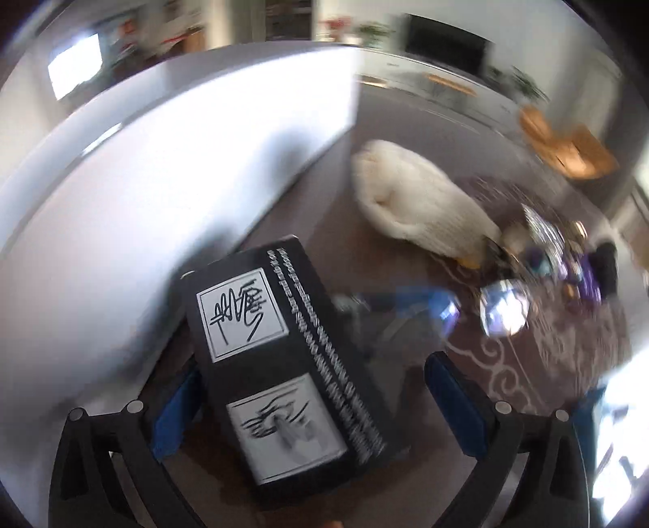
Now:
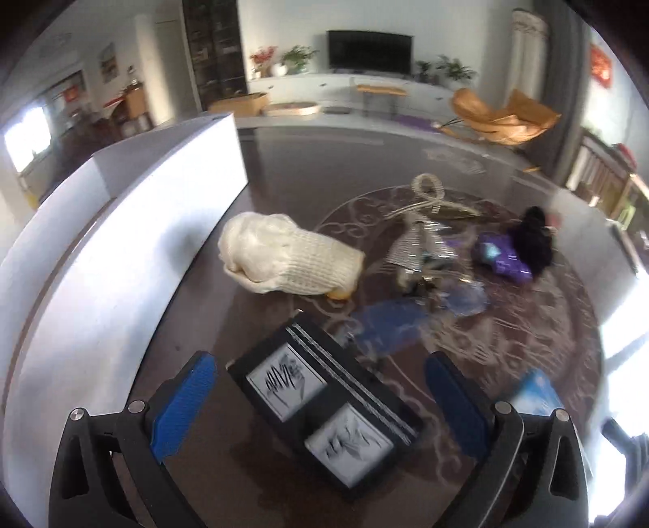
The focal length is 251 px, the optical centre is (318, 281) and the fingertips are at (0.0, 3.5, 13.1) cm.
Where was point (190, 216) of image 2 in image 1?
[299, 132]
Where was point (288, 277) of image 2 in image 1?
[432, 228]
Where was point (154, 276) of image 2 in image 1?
[251, 182]
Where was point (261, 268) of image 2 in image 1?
[414, 206]
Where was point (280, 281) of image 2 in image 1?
[422, 230]
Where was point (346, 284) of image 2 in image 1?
[482, 253]
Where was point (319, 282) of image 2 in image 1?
[459, 243]
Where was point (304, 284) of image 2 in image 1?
[444, 241]
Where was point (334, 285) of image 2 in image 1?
[471, 251]
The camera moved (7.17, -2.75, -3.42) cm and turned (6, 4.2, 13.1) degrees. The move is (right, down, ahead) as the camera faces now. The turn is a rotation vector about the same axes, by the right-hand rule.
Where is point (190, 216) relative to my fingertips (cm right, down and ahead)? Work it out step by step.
Match in image 1: (299, 132)
Lens distortion: too large to triangulate
Estimated depth ≈ 20.9 cm
Right of the camera ≈ -12.1 cm
Down from the camera ≈ -6.2 cm
From the fingertips = (right, down, depth) - fingertips = (-12.1, -6.2, 20.9) - (0.0, 3.5, 13.1) = (-12.1, -9.7, 7.8) cm
Between the fingers? no
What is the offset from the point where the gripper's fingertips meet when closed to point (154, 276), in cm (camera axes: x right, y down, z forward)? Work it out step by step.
Match in image 1: (251, 182)
Lens distortion: too large to triangulate
Estimated depth ≈ 17.3 cm
Right of the camera ≈ -13.4 cm
Down from the camera ≈ -0.5 cm
From the fingertips = (right, down, depth) - fingertips = (-13.4, -0.5, 17.3) - (0.0, 3.5, 13.1) = (-13.4, -4.0, 4.2) cm
Between the fingers? no
